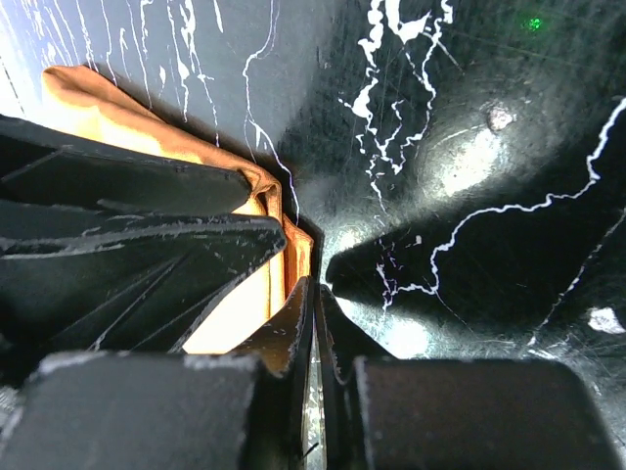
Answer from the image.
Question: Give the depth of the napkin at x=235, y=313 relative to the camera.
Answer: 200 mm

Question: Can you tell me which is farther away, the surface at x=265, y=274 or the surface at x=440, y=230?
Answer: the surface at x=265, y=274

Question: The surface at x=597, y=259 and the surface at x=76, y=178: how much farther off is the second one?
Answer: 35 mm

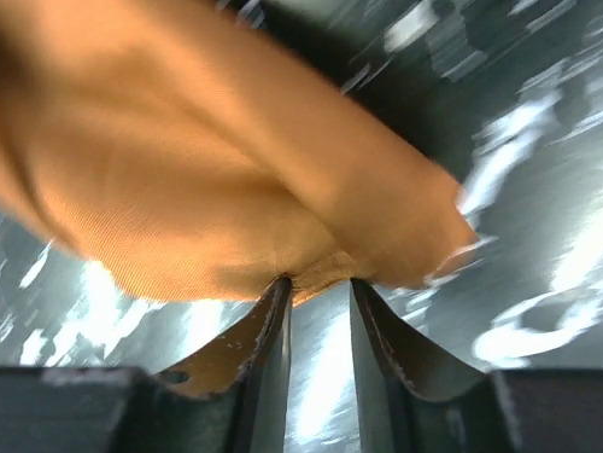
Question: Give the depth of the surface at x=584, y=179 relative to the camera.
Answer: 117 mm

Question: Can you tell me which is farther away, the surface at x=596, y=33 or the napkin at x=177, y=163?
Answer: the napkin at x=177, y=163

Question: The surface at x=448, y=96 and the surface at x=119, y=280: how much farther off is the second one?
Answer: 31 mm

